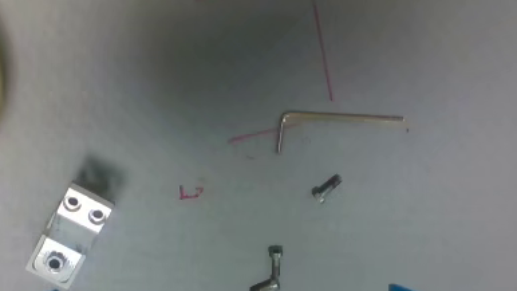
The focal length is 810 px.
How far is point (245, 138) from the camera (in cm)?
37.3
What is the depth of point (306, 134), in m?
0.372
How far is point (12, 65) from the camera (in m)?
0.357
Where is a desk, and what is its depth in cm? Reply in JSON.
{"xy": [482, 27], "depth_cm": 35.5}
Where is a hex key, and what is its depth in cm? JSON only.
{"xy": [331, 115], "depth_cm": 36.9}
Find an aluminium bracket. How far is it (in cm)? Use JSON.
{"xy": [71, 235], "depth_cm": 36.1}
